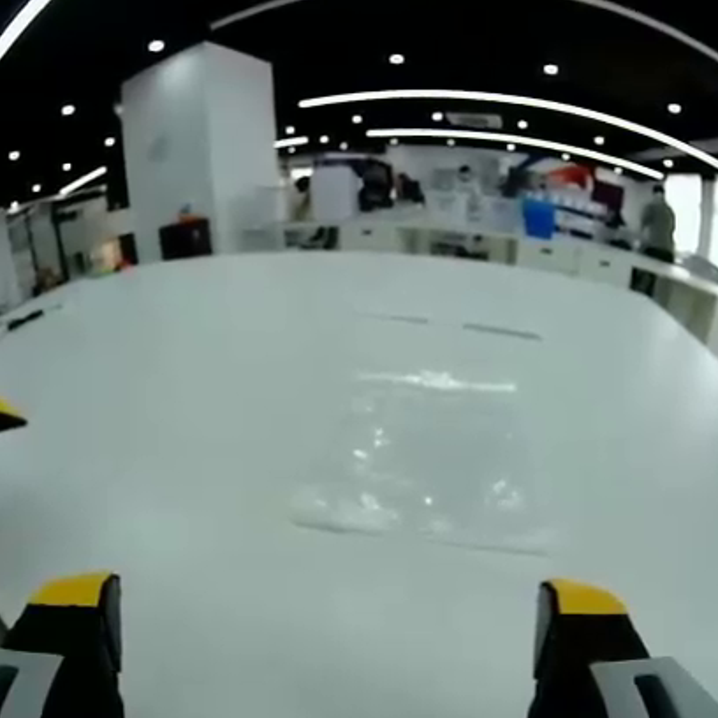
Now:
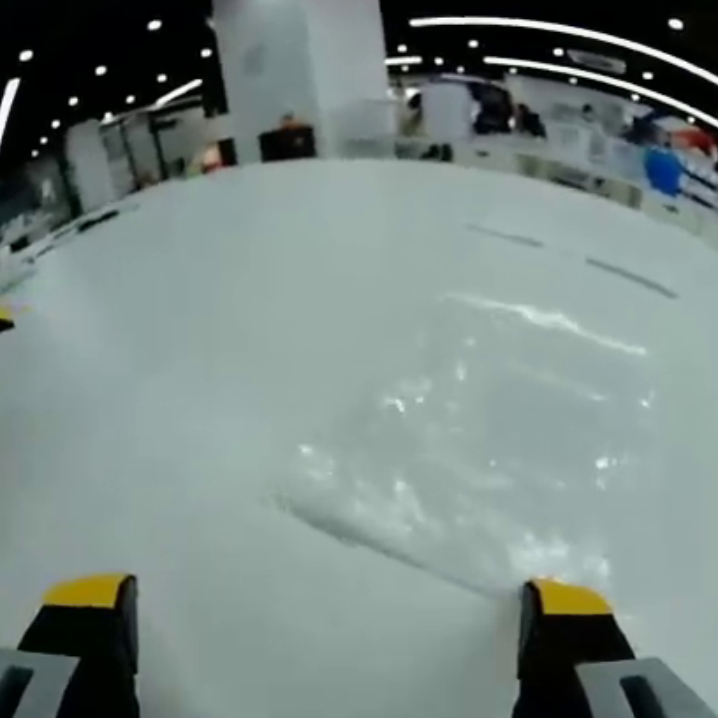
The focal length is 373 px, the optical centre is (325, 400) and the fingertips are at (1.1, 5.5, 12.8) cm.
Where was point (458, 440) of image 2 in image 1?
[392, 483]
